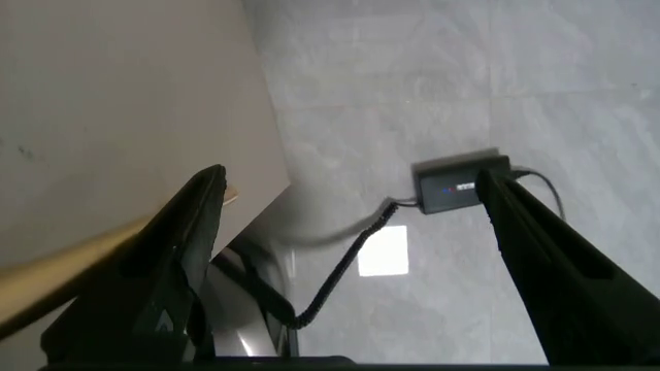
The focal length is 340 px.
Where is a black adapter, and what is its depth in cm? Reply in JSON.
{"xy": [446, 180], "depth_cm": 70.8}
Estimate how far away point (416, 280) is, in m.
0.778
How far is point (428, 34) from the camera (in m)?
0.697
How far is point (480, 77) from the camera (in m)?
0.708
